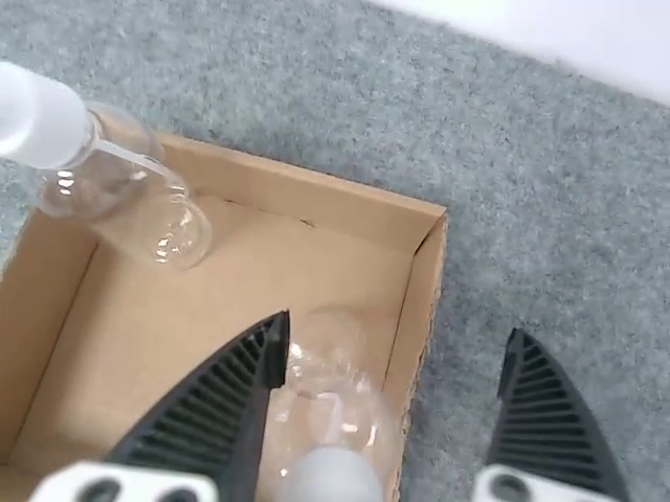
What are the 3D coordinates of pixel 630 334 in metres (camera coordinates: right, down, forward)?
(0.169, 0.049, 0.281)

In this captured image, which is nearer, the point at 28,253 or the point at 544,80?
the point at 28,253

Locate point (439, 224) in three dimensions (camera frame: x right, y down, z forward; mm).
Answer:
(45, -13, 225)

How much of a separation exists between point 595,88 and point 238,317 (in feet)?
0.92

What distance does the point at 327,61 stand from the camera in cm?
32.3

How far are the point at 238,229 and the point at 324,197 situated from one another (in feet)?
0.23

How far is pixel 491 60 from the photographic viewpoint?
32.5cm

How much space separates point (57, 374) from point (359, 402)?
0.16 metres

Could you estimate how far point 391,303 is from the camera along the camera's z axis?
0.26 m

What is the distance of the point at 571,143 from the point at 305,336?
0.21m

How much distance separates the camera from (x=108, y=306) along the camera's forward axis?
0.27 m

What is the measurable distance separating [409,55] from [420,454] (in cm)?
25.4

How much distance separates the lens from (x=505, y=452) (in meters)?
0.09

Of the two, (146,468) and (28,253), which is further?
(28,253)

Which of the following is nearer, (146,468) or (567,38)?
(146,468)

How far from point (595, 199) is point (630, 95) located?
3.36 inches

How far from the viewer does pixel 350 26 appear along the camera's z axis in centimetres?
33.3

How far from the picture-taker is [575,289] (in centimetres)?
28.4

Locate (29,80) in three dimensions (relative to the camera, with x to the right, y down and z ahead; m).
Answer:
(-0.084, -0.046, 0.126)

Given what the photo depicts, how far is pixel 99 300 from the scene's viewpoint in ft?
0.88

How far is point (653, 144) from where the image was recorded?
0.31m

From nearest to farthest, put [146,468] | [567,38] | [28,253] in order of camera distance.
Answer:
[146,468] < [28,253] < [567,38]

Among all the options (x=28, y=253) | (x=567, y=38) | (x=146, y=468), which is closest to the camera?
(x=146, y=468)
